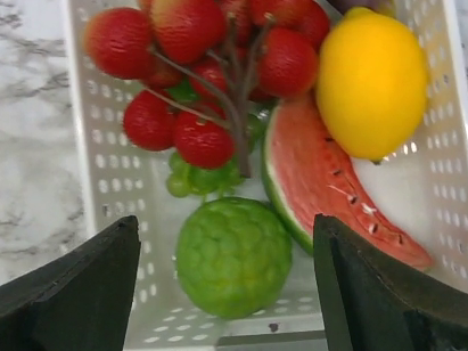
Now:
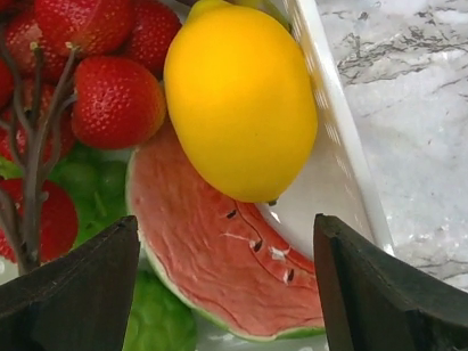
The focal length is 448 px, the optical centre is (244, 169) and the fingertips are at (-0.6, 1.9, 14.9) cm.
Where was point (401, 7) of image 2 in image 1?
out of view
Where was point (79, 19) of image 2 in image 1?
out of view
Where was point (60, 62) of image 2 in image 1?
[248, 28]
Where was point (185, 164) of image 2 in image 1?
[310, 127]
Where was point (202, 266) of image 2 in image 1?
[312, 203]
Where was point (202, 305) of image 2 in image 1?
[309, 231]
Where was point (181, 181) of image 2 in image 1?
[305, 139]
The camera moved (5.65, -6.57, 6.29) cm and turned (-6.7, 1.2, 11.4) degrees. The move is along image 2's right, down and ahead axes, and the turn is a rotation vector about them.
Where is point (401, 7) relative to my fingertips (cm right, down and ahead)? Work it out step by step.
Match in image 1: out of view, so can't triangulate
Depth ~ 21.7 cm
Right of the camera = (x - centre x) * depth / focal length = (401 - 244) * 21.7 / 448 = 7.6 cm
Down from the camera = (y - centre y) * depth / focal length = (7 - 169) * 21.7 / 448 = -7.8 cm
From the fingertips = (right, down, depth) - fingertips = (7.6, -7.8, 21.7) - (-0.6, 1.9, 14.9) = (8.2, -9.7, 6.8) cm
Would closing now pinch that exact spot? no
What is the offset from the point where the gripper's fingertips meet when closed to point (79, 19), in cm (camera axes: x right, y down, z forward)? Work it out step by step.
Match in image 1: out of view, so can't triangulate
Depth ~ 16.3 cm
Right of the camera = (x - centre x) * depth / focal length = (79 - 244) * 16.3 / 448 = -6.0 cm
Down from the camera = (y - centre y) * depth / focal length = (19 - 169) * 16.3 / 448 = -5.5 cm
From the fingertips = (right, down, depth) - fingertips = (-6.0, -5.5, 16.3) - (-0.6, 1.9, 14.9) = (-5.4, -7.4, 1.4) cm
Would closing now pinch that exact spot? no
